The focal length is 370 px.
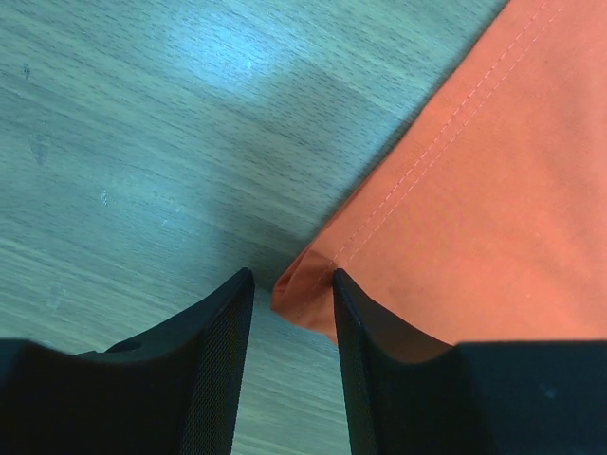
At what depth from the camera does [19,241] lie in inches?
5.61

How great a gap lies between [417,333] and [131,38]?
0.128m

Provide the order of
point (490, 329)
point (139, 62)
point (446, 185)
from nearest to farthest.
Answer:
1. point (139, 62)
2. point (446, 185)
3. point (490, 329)

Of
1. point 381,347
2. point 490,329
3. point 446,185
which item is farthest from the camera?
point 490,329

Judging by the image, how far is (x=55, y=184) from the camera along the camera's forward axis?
137 millimetres

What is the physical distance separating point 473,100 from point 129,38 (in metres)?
0.124

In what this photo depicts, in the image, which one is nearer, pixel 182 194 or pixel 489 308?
pixel 182 194

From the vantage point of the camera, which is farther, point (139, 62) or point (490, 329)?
point (490, 329)

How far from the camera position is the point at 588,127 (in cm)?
14.3

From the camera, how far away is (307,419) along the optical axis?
0.593ft

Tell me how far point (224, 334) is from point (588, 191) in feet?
0.509

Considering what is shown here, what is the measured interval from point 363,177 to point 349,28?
5.3 centimetres

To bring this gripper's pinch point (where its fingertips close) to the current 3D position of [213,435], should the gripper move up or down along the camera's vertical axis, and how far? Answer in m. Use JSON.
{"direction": "down", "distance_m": 0.032}

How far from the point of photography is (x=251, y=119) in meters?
0.135

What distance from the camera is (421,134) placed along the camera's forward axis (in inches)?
5.52

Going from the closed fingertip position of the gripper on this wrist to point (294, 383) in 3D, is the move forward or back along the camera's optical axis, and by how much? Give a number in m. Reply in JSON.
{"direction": "forward", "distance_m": 0.023}

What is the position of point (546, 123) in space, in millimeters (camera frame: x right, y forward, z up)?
(93, 142, 42)

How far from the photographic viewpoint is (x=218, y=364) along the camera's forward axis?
0.091 m

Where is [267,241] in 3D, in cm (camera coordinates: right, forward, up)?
(-1.5, 15.0, -0.3)

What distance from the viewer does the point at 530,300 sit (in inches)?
6.58

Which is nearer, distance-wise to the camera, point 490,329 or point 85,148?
point 85,148

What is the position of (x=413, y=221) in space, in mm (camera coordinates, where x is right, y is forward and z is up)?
(44, 151, 5)

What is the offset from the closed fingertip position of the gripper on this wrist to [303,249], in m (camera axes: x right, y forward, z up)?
(0.005, 0.002, 0.009)

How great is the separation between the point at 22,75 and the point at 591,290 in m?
0.244

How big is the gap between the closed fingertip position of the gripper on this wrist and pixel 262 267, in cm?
1.3

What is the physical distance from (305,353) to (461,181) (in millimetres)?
100

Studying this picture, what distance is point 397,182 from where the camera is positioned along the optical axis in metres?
0.145
